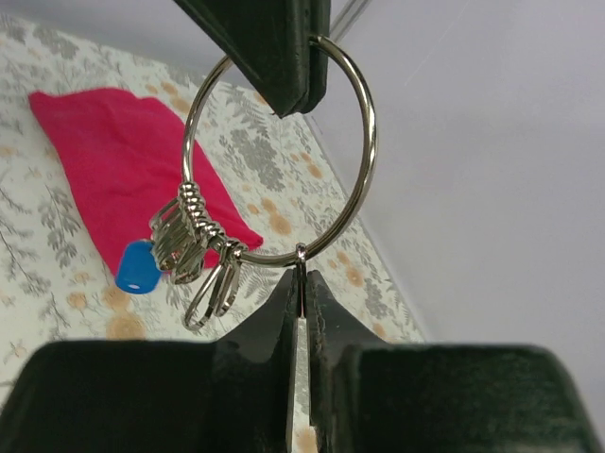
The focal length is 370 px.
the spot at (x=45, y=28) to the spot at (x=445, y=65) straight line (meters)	0.68
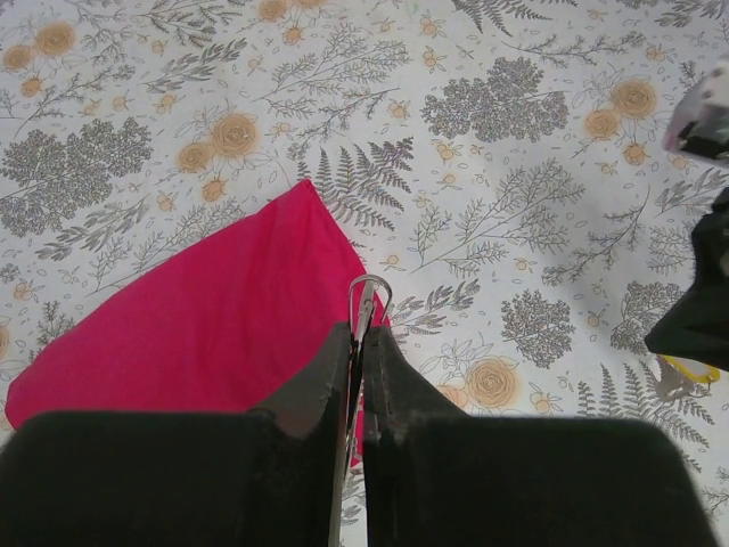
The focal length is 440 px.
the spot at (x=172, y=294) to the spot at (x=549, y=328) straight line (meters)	0.31
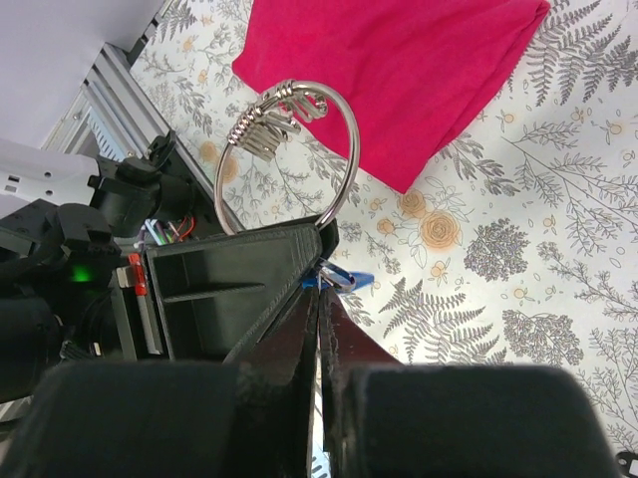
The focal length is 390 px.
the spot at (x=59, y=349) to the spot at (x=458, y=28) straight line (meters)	0.42
